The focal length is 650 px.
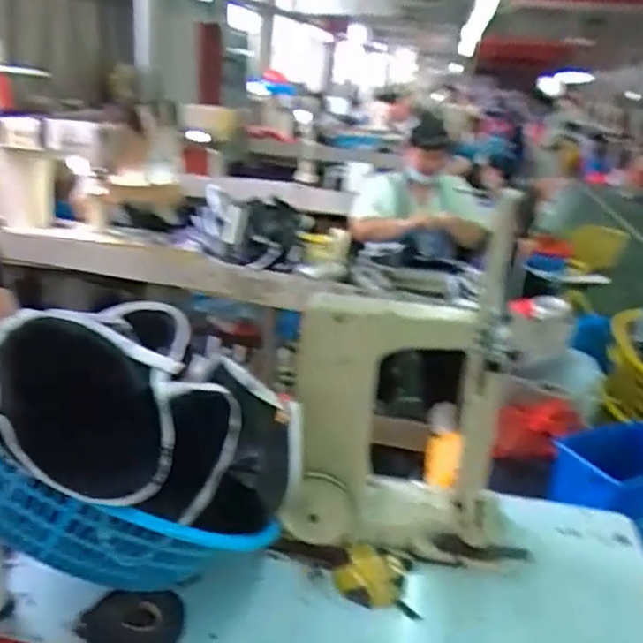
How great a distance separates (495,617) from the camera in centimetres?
94.3

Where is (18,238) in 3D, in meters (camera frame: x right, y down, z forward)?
(-1.095, -0.298, 2.334)

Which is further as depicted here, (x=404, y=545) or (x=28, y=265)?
(x=28, y=265)

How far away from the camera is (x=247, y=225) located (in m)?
2.252

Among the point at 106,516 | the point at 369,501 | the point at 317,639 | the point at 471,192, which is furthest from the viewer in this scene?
the point at 471,192

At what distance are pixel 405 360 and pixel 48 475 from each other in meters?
2.336

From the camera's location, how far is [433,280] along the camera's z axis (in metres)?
2.220

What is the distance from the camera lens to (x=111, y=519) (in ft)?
2.311

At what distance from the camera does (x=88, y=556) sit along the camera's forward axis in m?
0.751

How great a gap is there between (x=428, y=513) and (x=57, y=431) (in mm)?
628

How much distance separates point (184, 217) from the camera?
2.654 metres

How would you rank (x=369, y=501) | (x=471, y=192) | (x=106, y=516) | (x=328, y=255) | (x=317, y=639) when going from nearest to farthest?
(x=106, y=516)
(x=317, y=639)
(x=369, y=501)
(x=328, y=255)
(x=471, y=192)

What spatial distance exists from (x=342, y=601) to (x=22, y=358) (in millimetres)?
565

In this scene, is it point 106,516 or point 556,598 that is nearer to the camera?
point 106,516

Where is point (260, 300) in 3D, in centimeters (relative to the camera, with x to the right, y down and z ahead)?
(-20.3, -6.9, 214.3)

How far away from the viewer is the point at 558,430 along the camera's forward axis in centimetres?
211.5

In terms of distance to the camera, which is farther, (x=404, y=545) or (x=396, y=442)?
(x=396, y=442)

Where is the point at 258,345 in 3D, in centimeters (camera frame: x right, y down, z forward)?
(-22.6, 8.7, 231.5)

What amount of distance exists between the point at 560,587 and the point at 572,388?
4.747 ft

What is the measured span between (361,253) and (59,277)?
3.624 feet

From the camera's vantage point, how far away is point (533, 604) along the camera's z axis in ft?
3.146

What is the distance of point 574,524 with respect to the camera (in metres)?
1.112

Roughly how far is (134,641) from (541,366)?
5.978ft
